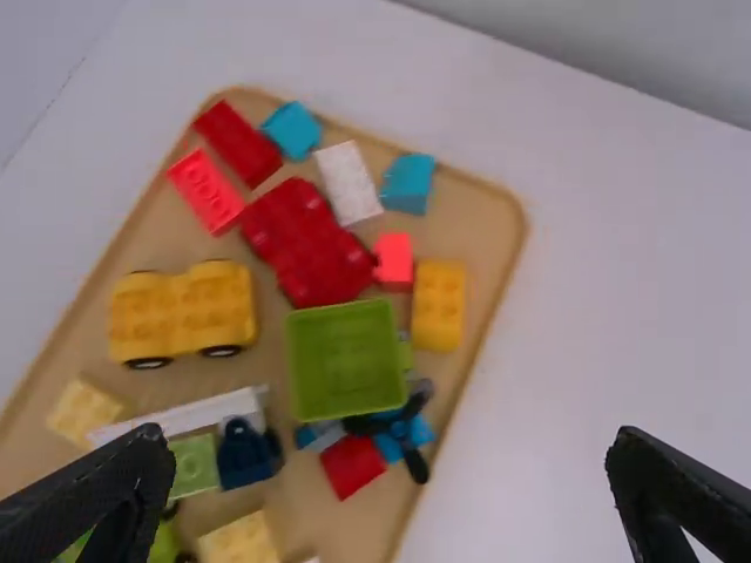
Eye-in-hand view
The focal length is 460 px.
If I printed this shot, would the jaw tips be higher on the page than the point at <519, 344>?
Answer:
No.
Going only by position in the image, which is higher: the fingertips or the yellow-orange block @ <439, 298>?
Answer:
The yellow-orange block @ <439, 298> is higher in the image.
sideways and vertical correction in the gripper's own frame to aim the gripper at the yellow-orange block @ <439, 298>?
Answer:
Shift 3.5 cm to the right and 6.7 cm down.
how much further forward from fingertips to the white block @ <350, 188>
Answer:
25.9 cm more.
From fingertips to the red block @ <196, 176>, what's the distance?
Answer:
roughly 29.5 cm
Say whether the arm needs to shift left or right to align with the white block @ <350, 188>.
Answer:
The white block @ <350, 188>? left.
